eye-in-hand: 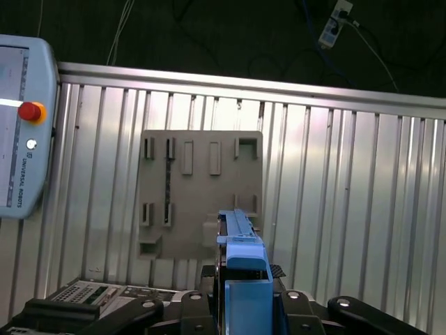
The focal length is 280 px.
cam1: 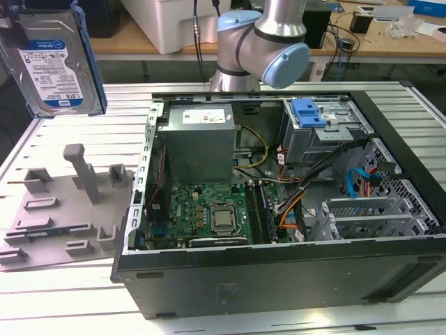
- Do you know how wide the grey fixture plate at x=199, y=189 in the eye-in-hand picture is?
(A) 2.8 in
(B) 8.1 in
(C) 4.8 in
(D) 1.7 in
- B
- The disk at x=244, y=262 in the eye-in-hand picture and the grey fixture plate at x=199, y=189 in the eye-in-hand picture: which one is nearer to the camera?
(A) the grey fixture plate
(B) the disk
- B
